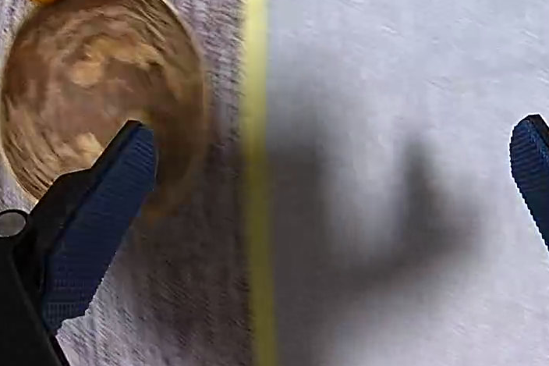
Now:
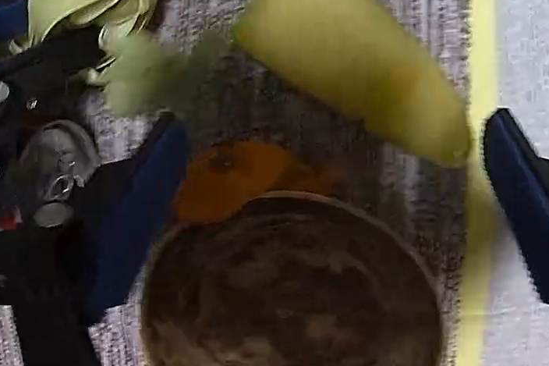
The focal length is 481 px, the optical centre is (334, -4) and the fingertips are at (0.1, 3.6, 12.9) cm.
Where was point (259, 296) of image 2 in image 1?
[89, 93]
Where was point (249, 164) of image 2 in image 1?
out of view
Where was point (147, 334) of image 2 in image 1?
[1, 109]
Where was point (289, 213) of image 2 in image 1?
[105, 3]
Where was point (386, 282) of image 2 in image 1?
[178, 70]
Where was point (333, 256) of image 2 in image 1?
[139, 51]
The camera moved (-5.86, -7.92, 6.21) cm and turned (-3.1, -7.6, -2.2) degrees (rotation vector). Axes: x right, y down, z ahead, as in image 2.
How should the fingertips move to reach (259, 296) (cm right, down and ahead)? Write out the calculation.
Same point in image 1: (89, 93)
Lens distortion: too large to triangulate
Depth ≈ 15.0 cm
Right of the camera ≈ -2.8 cm
Down from the camera ≈ 11.0 cm
From the fingertips = (right, down, depth) − fingertips = (-2.8, 11.0, 15.0) − (0.1, 3.6, 12.9) = (-2.9, 7.4, 2.1) cm
Between the fingers? no
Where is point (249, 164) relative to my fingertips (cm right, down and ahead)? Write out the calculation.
Same point in image 1: out of view, so can't triangulate
Depth ≈ 13.4 cm
Right of the camera ≈ -2.5 cm
Down from the camera ≈ 4.9 cm
From the fingertips = (right, down, depth) − fingertips = (-2.5, 4.9, 13.4) − (0.1, 3.6, 12.9) = (-2.6, 1.3, 0.5) cm
Between the fingers? maybe
